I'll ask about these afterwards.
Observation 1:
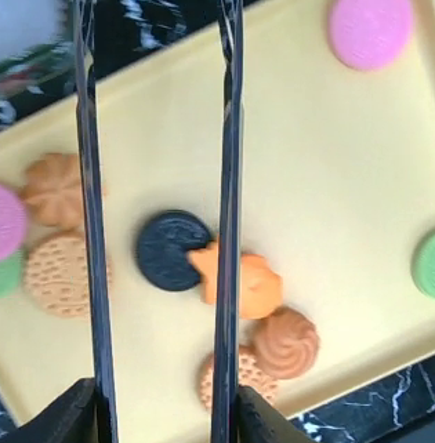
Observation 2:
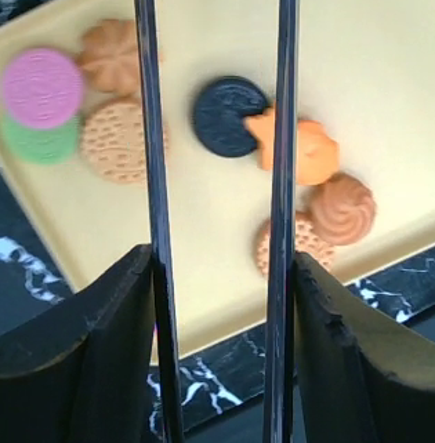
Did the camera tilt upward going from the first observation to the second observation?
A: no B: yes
A
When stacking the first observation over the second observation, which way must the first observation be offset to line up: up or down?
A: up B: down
A
